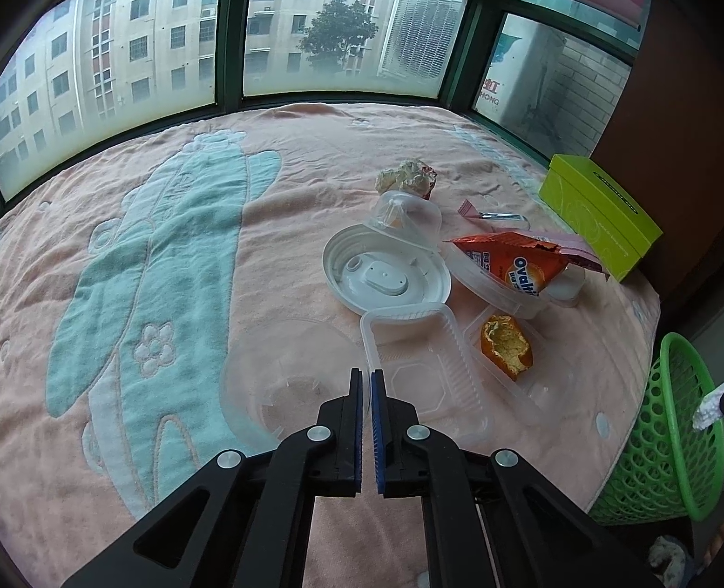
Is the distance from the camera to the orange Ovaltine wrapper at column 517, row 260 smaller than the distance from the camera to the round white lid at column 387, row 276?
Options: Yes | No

Yes

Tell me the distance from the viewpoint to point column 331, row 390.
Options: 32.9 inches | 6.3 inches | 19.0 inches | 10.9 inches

6.3 inches

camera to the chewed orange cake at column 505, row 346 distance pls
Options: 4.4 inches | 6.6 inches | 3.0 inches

6.6 inches

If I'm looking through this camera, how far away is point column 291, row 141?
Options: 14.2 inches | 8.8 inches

14.2 inches

